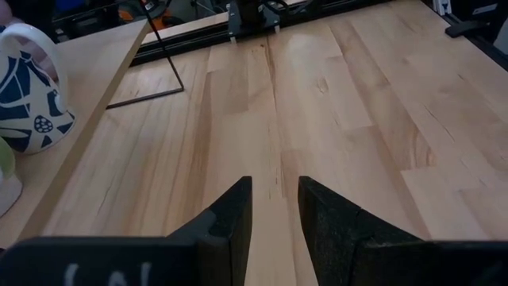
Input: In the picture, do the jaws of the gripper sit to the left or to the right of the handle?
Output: right
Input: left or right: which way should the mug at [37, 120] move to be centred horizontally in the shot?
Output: right
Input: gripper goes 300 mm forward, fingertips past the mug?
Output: Yes.
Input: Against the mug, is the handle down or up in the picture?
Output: up
